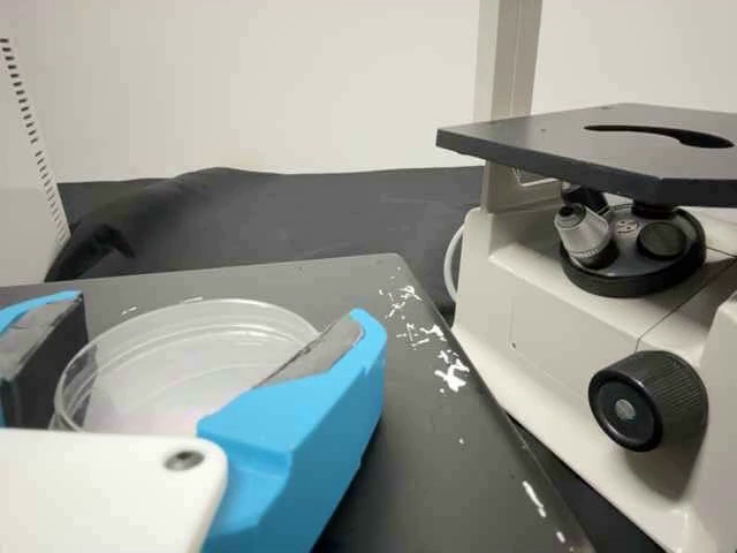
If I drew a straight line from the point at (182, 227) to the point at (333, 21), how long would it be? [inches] Approximately 19.7 in
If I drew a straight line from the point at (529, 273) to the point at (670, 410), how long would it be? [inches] Approximately 5.0 in
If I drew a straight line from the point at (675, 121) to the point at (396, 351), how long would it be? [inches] Approximately 9.4 in
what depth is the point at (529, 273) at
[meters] Approximately 0.331 m
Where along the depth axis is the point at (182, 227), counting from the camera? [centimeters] Approximately 73.5 cm
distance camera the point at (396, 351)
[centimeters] Approximately 20.9 cm
